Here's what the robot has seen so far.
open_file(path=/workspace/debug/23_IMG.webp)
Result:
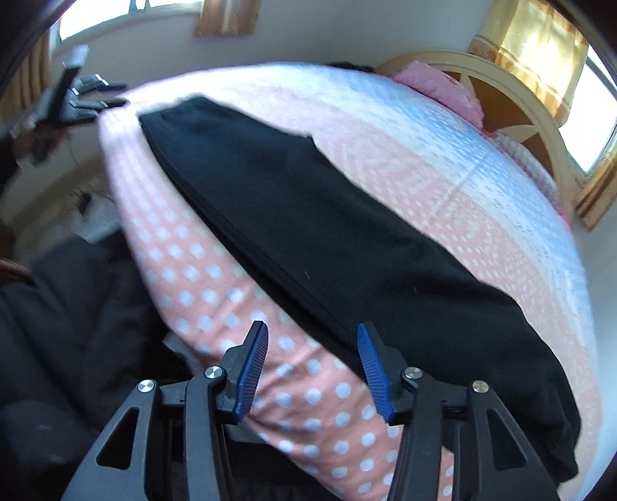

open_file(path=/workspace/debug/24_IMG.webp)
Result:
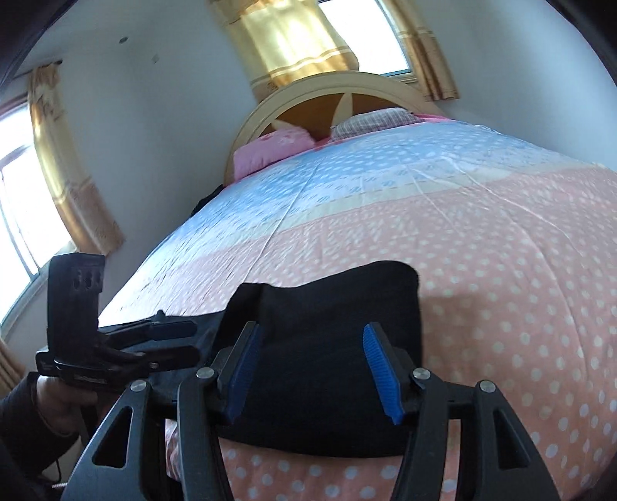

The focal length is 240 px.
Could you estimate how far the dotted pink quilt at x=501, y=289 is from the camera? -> 0.150 meters.
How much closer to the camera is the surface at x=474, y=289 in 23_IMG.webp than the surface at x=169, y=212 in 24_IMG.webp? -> 1.673 meters.
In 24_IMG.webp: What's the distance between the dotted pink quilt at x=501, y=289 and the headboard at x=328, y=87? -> 1.820 meters.
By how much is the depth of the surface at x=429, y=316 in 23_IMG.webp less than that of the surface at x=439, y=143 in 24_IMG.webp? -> 0.444 meters.
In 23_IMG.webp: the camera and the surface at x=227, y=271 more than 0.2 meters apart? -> No.
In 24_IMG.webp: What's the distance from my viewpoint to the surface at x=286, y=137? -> 1.359 meters.
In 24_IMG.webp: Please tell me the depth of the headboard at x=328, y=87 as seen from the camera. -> 1.385 meters.
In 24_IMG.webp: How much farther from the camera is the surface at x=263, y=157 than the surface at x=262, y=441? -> 1.241 meters.
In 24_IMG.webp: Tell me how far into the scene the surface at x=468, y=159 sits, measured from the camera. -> 0.430 meters.
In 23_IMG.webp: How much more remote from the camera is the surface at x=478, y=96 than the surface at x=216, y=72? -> 0.509 meters.
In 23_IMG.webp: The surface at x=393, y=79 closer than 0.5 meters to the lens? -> No.
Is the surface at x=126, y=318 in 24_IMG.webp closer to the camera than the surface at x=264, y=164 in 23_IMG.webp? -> No.
